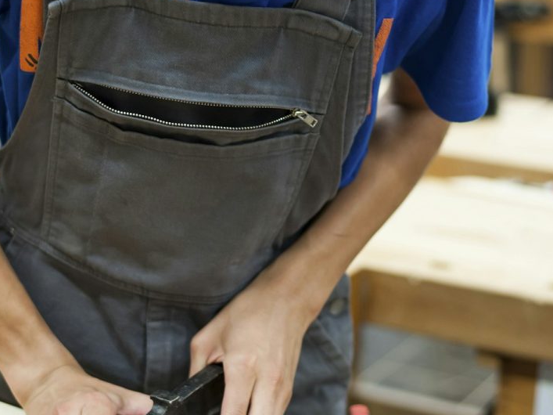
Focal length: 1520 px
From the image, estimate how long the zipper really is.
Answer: Approximately 0.2 m
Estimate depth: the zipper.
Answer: Approximately 1.3 m
